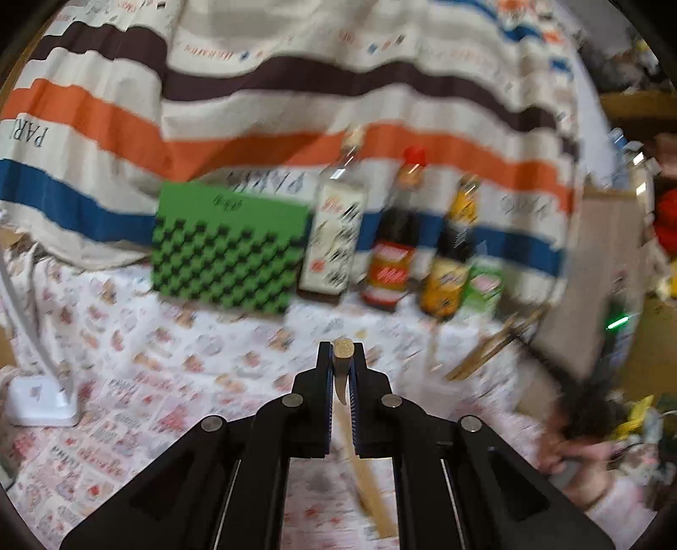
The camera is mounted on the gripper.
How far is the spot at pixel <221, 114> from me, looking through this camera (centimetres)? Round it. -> The depth is 27 centimeters.
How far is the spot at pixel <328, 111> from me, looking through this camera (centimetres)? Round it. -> The depth is 35 centimeters.
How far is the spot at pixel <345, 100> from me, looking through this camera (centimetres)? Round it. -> The depth is 36 centimeters.
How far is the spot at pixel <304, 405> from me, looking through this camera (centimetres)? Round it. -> The depth is 8 centimeters.
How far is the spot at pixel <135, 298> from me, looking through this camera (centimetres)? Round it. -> The depth is 27 centimeters.
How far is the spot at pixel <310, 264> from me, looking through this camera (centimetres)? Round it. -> The depth is 35 centimeters.
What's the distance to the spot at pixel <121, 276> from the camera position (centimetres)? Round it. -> It's 27 centimeters away.
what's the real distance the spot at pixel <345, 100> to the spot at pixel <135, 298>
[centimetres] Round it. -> It comes to 44 centimeters.
